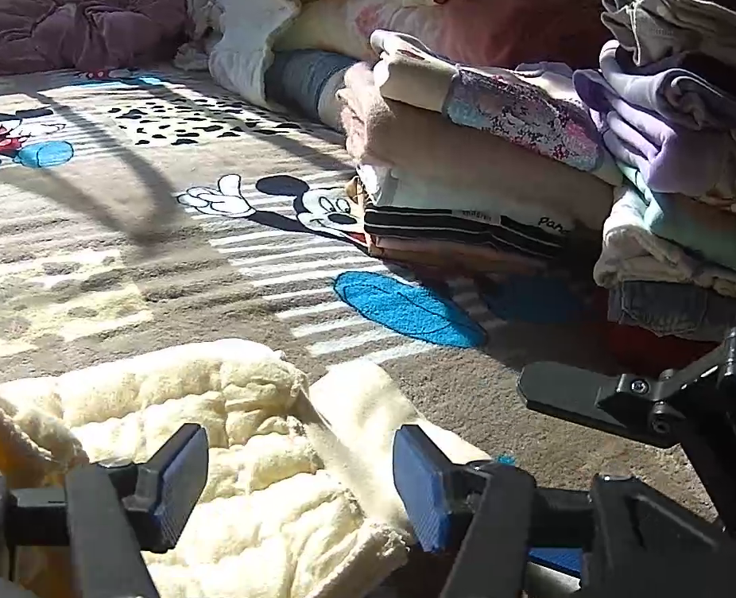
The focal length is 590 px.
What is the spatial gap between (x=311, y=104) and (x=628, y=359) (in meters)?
0.65

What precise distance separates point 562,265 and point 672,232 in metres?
0.18

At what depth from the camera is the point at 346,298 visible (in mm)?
440

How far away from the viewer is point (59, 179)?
56.1cm

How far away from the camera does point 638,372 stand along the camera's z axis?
0.41m

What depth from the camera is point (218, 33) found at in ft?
4.02

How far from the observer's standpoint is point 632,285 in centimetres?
40.0

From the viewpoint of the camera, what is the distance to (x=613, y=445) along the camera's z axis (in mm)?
335

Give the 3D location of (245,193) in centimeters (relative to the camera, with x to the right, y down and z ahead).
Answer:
(-12.5, -11.0, 59.9)

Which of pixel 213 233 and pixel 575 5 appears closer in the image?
pixel 213 233

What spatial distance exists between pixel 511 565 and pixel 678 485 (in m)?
0.30

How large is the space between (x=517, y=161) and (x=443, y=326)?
14.8 centimetres

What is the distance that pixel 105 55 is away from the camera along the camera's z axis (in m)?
1.17

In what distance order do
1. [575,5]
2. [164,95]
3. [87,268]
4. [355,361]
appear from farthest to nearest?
1. [164,95]
2. [575,5]
3. [87,268]
4. [355,361]

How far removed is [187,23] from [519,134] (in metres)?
1.16

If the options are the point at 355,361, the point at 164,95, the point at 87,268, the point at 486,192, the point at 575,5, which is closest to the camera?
the point at 355,361

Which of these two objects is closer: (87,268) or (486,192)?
(87,268)

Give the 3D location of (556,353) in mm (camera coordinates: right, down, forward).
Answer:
(139, 39, 418)

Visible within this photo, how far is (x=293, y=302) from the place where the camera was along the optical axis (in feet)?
1.38

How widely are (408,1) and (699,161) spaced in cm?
52.0

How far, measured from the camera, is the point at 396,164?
449 millimetres

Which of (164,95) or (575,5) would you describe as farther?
(164,95)

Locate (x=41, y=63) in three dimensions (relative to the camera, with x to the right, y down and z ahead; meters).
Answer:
(-0.738, -0.550, 1.137)
